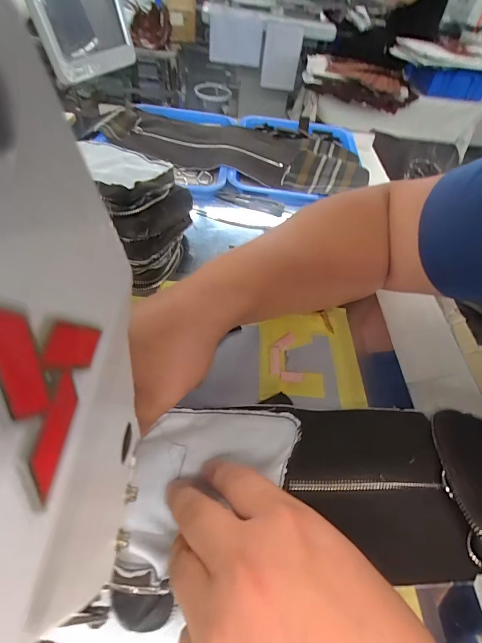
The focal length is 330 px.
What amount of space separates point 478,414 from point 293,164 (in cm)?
46.7

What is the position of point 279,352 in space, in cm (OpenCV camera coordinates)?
(3.8, 3.0, 31.7)

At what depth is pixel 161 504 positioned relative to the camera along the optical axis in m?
0.211

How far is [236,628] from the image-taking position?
12.0 cm

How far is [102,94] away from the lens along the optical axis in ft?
7.169

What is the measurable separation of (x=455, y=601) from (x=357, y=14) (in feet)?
9.469

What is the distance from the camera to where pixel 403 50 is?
165.7 cm

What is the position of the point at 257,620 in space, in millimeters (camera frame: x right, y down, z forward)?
(6, 109, 119)

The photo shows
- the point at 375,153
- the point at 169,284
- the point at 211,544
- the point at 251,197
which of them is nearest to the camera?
the point at 211,544

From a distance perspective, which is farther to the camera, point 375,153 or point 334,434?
point 375,153

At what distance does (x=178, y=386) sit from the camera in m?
0.219

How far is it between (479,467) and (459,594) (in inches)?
3.35

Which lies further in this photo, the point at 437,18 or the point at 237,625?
the point at 437,18

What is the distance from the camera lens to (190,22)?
183.3 centimetres

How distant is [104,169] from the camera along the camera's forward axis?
13.56 inches

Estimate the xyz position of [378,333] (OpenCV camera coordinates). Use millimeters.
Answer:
(163, 14, 385)

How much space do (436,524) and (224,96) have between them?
8.835 ft

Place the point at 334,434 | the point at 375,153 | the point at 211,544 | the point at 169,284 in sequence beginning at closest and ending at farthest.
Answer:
1. the point at 211,544
2. the point at 334,434
3. the point at 169,284
4. the point at 375,153

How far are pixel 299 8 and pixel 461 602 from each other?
2.479m

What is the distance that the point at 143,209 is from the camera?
31.7 centimetres

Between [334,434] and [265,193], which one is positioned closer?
[334,434]

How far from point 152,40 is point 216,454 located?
224.9cm

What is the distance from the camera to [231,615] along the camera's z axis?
0.123m
